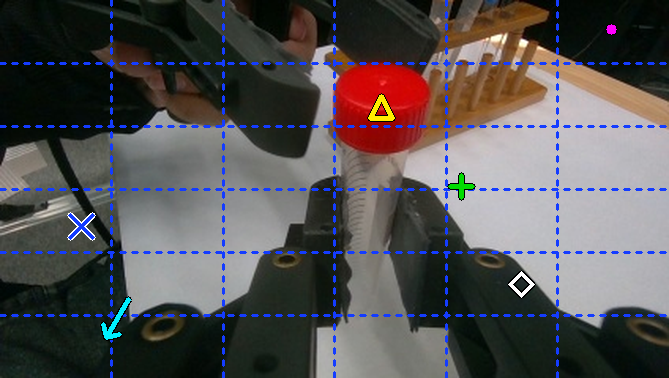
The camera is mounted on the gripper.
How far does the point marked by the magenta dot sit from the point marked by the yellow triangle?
about 163.2 centimetres
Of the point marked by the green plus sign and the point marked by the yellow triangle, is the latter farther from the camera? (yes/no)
no
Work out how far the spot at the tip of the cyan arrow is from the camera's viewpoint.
about 26.6 centimetres
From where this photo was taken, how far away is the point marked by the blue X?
about 115.5 centimetres
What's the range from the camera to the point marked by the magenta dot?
about 122.5 centimetres
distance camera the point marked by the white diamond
about 6.1 centimetres
